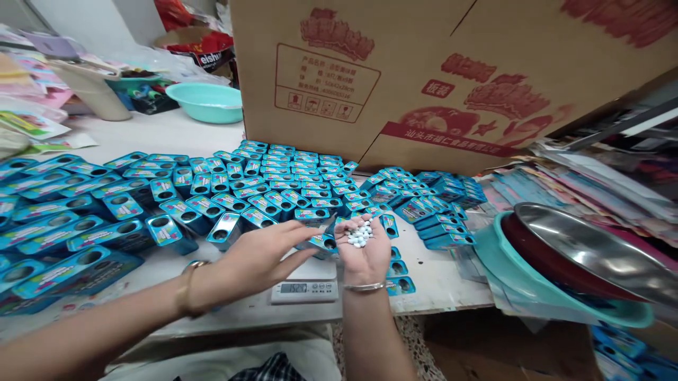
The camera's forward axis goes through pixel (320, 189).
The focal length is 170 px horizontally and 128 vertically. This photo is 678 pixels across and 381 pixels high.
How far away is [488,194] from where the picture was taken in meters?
0.750

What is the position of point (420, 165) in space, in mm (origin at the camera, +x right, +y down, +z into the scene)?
(406, -131, 668)

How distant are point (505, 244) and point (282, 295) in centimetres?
51.9

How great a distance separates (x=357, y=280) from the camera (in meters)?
0.229

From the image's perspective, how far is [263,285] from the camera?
0.535ft

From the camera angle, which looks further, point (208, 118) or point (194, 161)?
point (208, 118)

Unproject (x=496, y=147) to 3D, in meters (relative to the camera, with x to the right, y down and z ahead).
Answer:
(0.643, -0.206, 0.602)

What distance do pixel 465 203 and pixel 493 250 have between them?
29.0 centimetres

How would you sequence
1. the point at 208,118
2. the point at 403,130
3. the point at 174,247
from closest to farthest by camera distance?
the point at 174,247, the point at 403,130, the point at 208,118

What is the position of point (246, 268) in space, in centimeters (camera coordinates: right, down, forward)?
(-6.8, 9.7, 15.3)

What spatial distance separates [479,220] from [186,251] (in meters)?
0.888

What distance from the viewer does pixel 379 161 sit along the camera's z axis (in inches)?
26.14

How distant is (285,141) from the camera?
1.852ft

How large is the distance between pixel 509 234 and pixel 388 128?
0.485 meters

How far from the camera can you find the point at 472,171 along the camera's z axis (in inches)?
28.56

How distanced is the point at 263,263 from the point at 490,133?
79.0 cm

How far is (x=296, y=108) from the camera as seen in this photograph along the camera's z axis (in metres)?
0.455

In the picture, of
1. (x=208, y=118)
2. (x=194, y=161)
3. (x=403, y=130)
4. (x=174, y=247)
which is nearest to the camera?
(x=174, y=247)

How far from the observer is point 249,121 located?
497mm

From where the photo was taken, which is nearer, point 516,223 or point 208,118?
point 516,223

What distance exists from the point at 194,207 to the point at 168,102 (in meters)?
0.729

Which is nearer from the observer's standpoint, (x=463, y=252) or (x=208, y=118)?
(x=463, y=252)

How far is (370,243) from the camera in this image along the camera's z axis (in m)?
0.258
